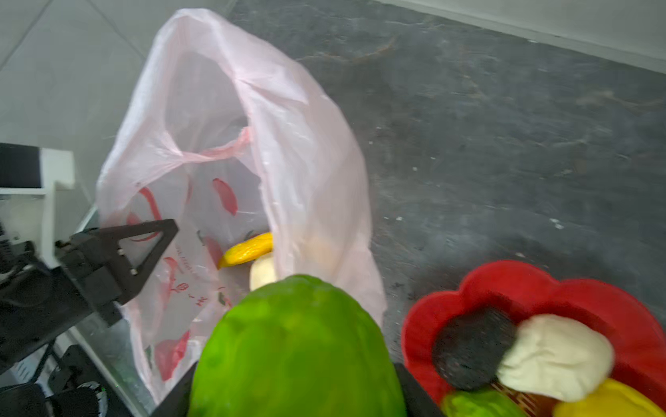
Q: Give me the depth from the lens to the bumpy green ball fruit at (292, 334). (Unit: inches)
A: 2.7 inches
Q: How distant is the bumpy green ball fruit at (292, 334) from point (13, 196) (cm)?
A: 25.5 centimeters
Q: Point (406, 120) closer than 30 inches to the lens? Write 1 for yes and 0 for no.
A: 1
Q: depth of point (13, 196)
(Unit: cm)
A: 17.6 centimeters
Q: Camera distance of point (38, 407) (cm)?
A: 27.3 centimeters
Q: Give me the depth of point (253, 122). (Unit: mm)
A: 192 millimeters
